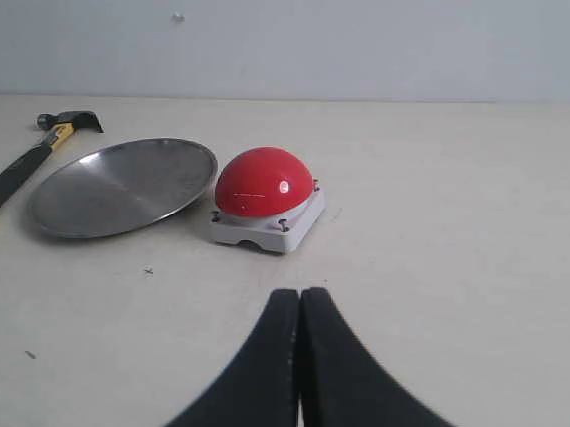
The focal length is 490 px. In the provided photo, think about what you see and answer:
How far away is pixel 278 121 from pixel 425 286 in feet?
1.240

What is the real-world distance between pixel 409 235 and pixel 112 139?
1.535 feet

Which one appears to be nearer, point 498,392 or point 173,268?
point 498,392

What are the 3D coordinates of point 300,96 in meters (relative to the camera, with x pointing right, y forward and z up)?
(0.024, 0.742, 0.179)

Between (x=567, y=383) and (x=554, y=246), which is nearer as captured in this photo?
(x=567, y=383)

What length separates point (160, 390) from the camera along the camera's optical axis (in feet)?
1.112

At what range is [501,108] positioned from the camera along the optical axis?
2.082 feet

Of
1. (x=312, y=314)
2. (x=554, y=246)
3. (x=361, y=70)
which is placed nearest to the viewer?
(x=312, y=314)

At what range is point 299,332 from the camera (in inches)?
3.87

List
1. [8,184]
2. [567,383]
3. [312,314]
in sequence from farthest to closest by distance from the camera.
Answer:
1. [8,184]
2. [567,383]
3. [312,314]

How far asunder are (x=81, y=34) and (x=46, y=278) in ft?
1.718

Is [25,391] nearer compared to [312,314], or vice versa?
[312,314]

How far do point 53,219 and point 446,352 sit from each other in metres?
0.409

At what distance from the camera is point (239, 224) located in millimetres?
435

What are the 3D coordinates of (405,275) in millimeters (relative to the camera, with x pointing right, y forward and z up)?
(97, 399, -50)

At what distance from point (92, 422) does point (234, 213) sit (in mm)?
186

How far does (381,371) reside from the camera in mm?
82

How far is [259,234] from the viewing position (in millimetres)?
426

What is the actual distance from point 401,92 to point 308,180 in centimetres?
30.7

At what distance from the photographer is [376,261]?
41.7 centimetres

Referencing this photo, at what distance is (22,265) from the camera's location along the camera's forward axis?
47.6 centimetres

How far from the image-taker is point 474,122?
2.001 ft

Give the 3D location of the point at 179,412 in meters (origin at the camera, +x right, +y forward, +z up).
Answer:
(-0.067, 0.323, -0.126)
